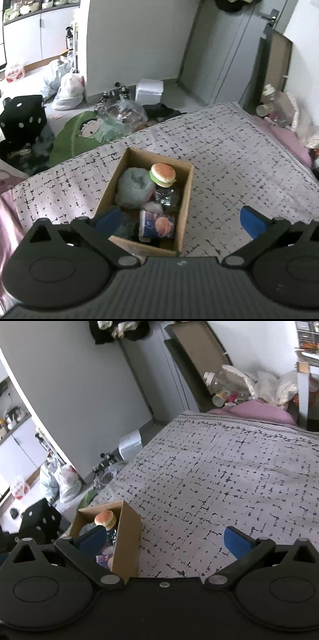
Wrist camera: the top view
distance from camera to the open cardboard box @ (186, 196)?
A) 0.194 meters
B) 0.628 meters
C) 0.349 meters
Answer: C) 0.349 meters
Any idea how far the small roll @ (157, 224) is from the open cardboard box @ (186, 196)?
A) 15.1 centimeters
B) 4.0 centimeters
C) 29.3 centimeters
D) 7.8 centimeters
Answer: D) 7.8 centimeters
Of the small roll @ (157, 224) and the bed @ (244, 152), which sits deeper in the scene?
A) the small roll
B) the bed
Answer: B) the bed
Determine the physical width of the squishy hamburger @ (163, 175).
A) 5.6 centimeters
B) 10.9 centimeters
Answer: A) 5.6 centimeters
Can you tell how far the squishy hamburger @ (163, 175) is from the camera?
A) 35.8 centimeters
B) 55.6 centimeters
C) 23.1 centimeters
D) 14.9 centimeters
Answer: A) 35.8 centimeters
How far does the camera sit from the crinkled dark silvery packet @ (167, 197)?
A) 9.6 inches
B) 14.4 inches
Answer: B) 14.4 inches
